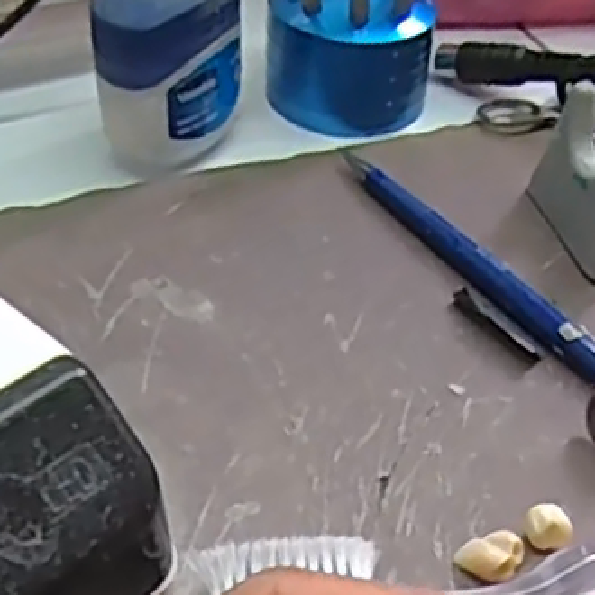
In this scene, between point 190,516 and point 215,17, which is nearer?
point 190,516

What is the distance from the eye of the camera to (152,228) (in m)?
0.315

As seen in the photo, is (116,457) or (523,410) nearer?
(116,457)

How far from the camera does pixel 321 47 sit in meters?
0.353

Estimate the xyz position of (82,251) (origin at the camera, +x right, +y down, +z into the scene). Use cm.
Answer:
(-6.2, -1.3, 30.6)

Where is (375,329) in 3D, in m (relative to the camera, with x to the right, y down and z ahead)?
(0.022, 0.009, 0.286)

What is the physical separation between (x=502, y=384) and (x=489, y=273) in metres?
0.039

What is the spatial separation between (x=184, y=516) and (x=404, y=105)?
19.0 centimetres

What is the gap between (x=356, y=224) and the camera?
32.0 cm

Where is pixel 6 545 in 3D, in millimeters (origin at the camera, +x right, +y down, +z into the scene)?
(-46, 40, 163)

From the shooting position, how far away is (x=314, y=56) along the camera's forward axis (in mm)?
356

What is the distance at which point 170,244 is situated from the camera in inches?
12.18

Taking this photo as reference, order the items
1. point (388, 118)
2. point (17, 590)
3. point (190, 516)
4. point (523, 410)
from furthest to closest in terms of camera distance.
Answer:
point (388, 118)
point (523, 410)
point (190, 516)
point (17, 590)

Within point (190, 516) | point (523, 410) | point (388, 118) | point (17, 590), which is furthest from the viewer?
point (388, 118)

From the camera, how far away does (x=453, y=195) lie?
336mm

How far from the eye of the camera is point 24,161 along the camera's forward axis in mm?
340

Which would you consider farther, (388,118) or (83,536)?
(388,118)

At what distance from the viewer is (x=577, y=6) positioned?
1.439 ft

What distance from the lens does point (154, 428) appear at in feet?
0.838

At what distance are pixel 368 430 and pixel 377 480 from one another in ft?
0.055

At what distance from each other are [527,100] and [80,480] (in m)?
0.260

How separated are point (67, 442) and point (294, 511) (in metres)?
0.080

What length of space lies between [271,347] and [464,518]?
0.074 m
